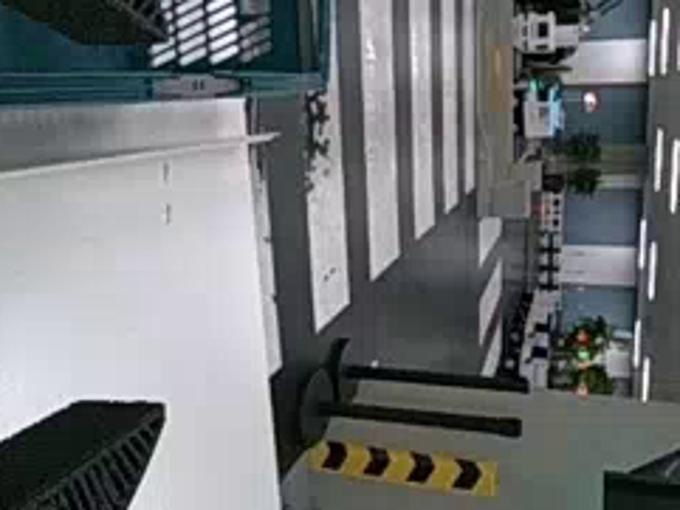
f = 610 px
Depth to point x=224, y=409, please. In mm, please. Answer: Maybe 629 millimetres.
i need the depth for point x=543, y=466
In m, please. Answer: It's 2.419 metres away.
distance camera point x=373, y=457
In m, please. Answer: It's 2.583 metres away.
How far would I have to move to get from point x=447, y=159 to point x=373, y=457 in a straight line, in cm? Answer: It's about 303.1 centimetres.
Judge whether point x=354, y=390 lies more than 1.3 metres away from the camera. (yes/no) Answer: Yes.
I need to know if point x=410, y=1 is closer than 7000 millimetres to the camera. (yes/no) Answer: Yes.
